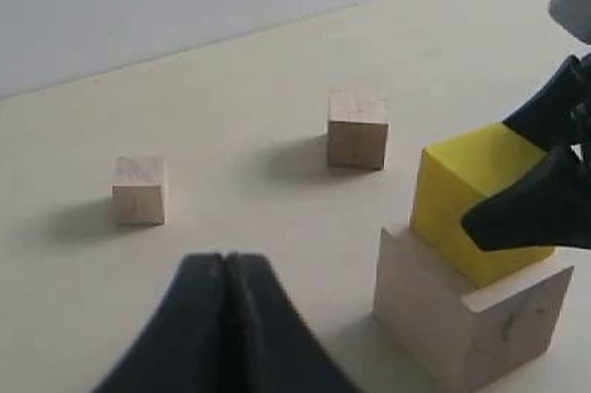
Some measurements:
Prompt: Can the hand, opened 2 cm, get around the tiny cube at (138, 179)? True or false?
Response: false

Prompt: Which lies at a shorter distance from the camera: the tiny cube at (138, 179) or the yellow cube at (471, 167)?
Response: the yellow cube

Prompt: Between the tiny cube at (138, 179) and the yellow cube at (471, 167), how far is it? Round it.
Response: Estimated: 26 cm.

